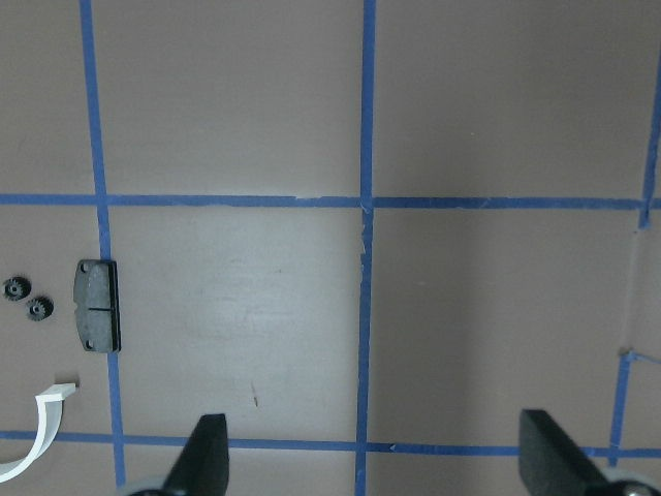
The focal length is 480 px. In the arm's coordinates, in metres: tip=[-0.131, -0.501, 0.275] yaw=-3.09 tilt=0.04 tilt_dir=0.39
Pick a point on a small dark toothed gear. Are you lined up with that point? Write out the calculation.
Small dark toothed gear: pixel (39, 307)
Going straight down, the gripper lands at: (359, 274)
Error right in the picture ≈ -0.298 m
Error up in the picture ≈ -0.026 m
Picture right, in the arm's axes = (cos(yaw), sin(yaw)) = (cos(-3.09), sin(-3.09)) = (-0.999, -0.052)
Picture up, in the arm's axes = (-sin(yaw), cos(yaw)) = (0.052, -0.999)
Move = error right × picture right + error up × picture up = -0.298 × (-0.999, -0.052) + (-0.026) × (0.052, -0.999) = (0.296, 0.041) m
New position = tip + move = (-0.131, -0.501) + (0.296, 0.041) = (0.165, -0.460) m
Distance to move = √(0.296² + 0.041²) = 0.299 m
Lined up (within 0.02 m)? 0.299 ≥ 0.02, so no
